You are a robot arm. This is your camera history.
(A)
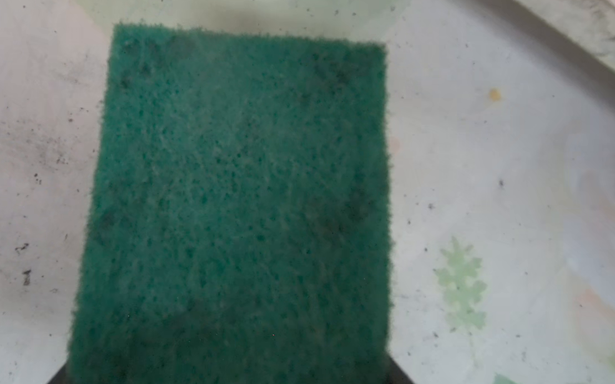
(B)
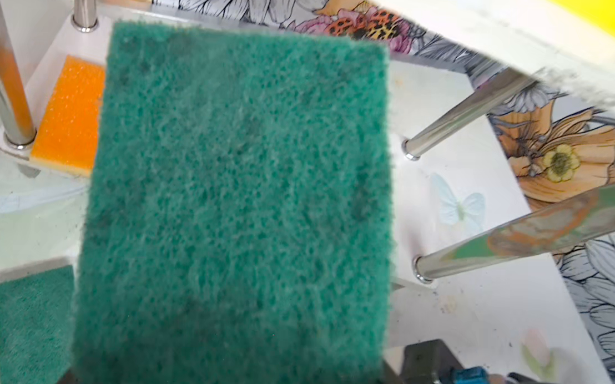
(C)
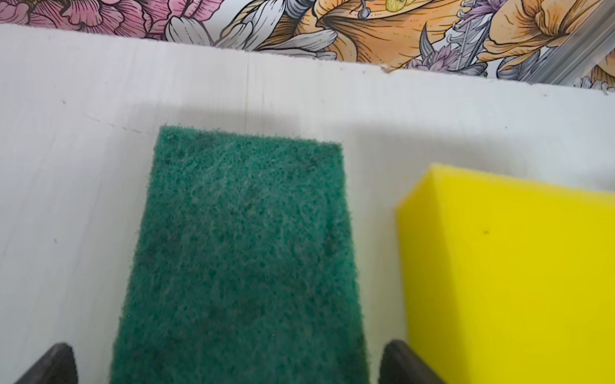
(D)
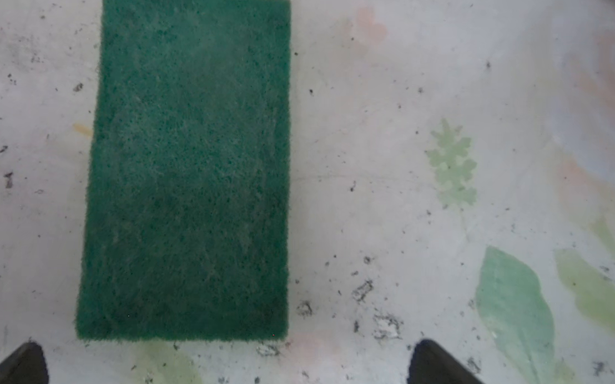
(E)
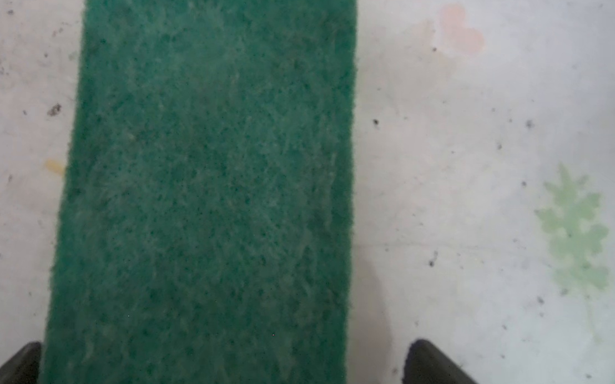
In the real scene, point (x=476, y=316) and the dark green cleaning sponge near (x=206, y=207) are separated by 9 cm, point to point.
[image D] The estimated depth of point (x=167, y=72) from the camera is 12 cm.
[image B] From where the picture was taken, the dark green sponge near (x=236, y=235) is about 8 cm away.
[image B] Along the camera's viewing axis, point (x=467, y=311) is 59 cm out.
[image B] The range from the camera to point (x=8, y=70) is 23 cm.
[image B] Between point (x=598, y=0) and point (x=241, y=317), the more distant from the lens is point (x=598, y=0).
